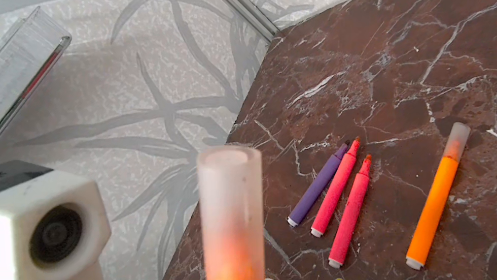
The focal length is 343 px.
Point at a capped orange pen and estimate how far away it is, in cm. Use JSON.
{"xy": [433, 201], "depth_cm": 30.6}
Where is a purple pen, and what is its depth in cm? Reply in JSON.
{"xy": [318, 183], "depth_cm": 42.9}
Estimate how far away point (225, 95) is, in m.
0.79
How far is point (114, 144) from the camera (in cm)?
64.5
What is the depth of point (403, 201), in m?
0.34
